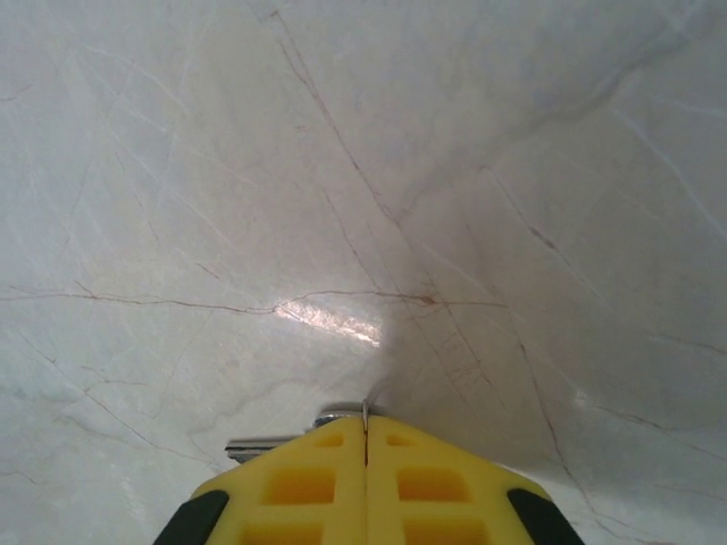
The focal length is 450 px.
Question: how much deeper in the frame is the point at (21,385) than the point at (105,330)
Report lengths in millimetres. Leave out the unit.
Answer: 30

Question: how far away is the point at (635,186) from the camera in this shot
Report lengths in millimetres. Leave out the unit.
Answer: 65

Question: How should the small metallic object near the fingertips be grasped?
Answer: Gently but firmly, by its edges.

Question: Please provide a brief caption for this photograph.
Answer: A yellow gripper holds or hovers over a small metallic item on a grey, veined, marble-like surface.

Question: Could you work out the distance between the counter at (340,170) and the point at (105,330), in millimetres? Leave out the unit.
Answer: 90

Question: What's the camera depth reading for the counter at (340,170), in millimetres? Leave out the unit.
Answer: 82

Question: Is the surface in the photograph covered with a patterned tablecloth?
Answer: No, it is bare.

